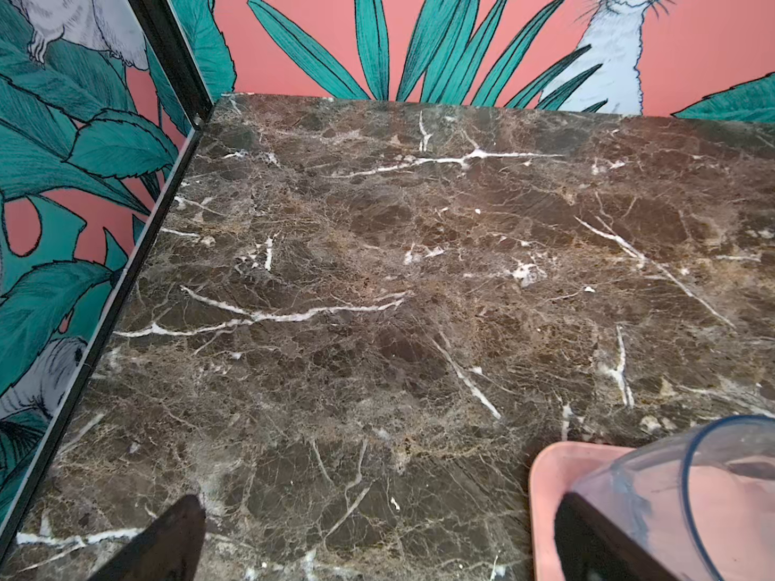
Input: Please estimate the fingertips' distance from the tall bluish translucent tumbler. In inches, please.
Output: 9.0 in.
